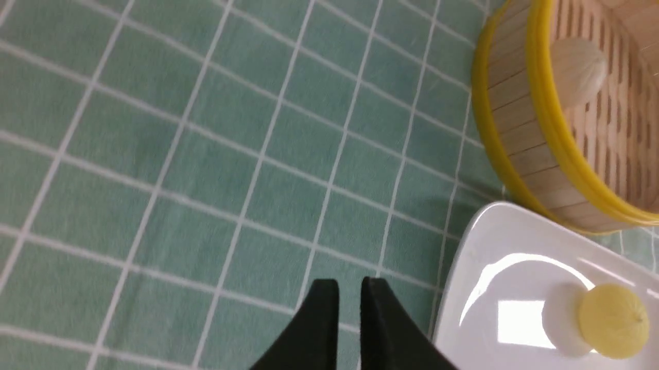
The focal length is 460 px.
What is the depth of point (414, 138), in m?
0.340
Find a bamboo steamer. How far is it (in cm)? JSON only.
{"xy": [540, 102], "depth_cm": 32.1}
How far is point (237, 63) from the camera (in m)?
0.285
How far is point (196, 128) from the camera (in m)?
0.265
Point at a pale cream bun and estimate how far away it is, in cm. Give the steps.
Location: (576, 71)
Edge pixels: (576, 37), (584, 103)
Apparent span = √((584 − 576)² + (103 − 37)²) = 66 px
Physical span ≈ 5.1 cm
Distance from the camera = focal length × physical span / apparent span = 460 × 5.1 / 66 = 35.5 cm
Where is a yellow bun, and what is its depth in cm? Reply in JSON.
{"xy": [613, 321], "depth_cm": 34.0}
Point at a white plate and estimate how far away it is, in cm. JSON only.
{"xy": [489, 309], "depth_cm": 32.5}
